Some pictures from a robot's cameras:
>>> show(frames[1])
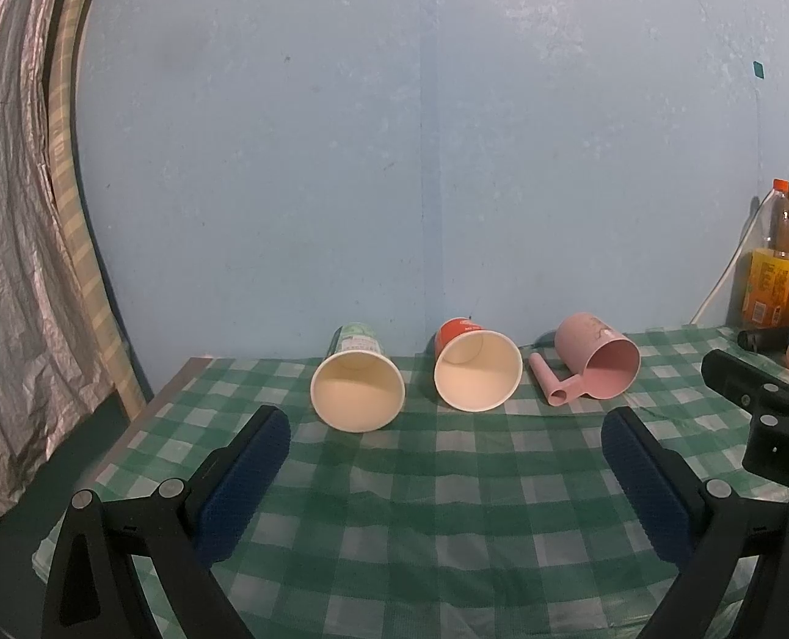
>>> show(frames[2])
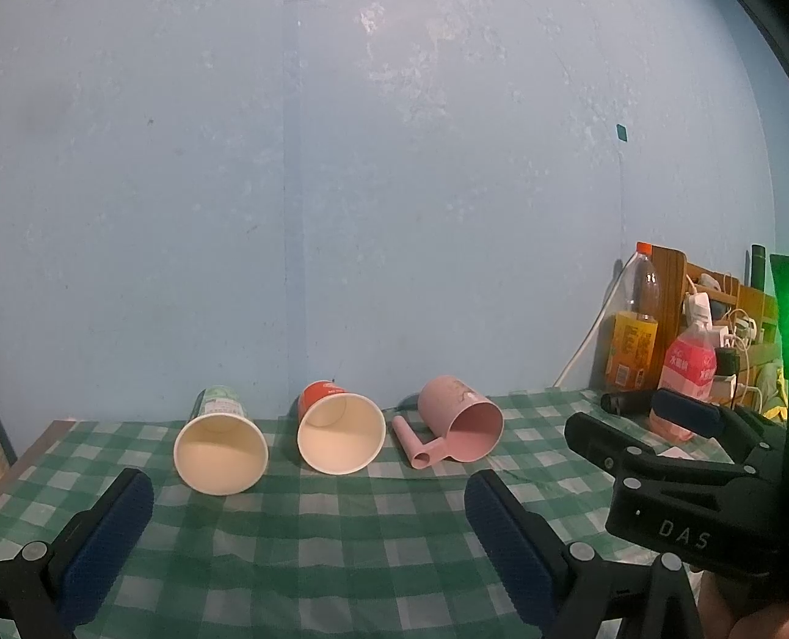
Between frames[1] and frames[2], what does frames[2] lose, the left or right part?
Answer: left
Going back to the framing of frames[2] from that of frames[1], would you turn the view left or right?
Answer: right
